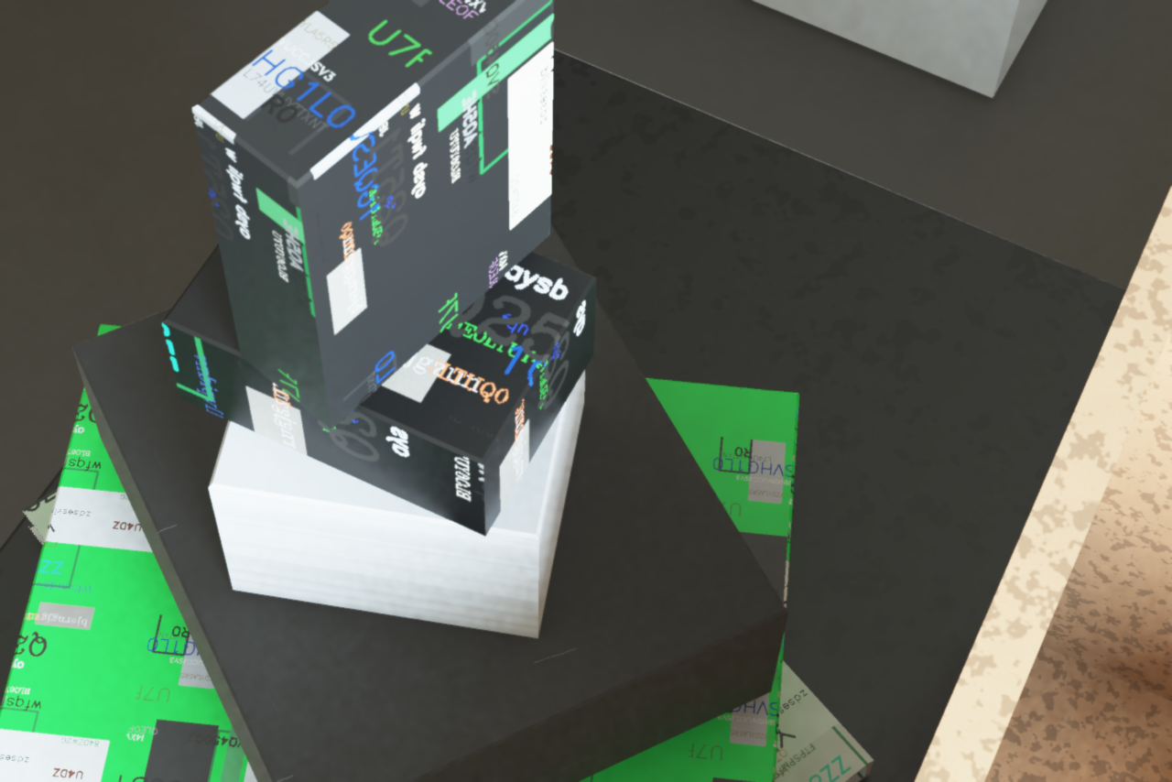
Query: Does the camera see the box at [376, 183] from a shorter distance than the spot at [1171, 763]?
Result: Yes.
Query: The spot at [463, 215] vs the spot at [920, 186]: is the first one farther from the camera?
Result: No.
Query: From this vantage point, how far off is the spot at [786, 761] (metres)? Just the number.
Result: 0.634
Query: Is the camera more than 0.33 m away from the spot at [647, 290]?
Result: Yes.
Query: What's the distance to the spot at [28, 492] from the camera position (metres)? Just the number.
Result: 1.727
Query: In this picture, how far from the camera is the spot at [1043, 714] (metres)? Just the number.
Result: 0.652
